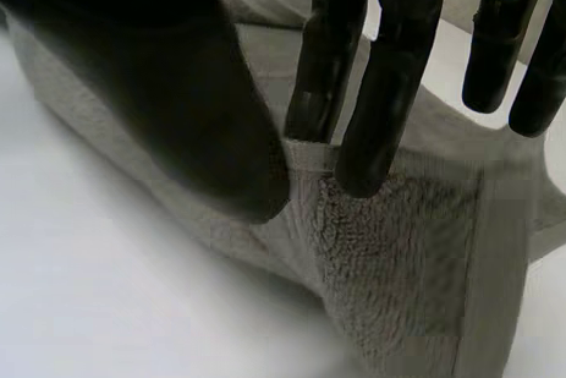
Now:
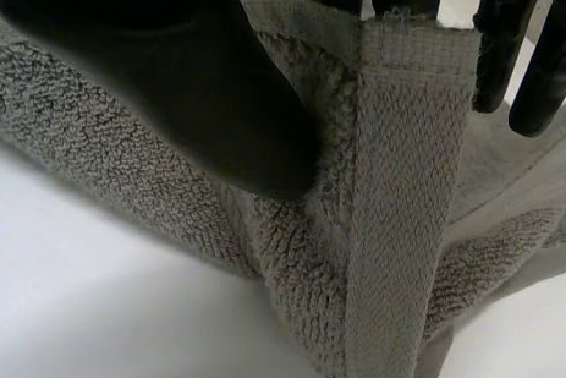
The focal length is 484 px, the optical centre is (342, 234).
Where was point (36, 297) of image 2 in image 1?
out of view
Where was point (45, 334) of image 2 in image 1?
out of view
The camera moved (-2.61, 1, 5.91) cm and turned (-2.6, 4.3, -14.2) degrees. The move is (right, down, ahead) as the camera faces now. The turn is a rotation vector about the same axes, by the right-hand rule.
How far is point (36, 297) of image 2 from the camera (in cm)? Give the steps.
Match in image 1: out of view, so can't triangulate
Depth: about 25.2 cm
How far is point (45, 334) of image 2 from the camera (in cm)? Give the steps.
Match in image 1: out of view, so can't triangulate
Depth: about 24.5 cm
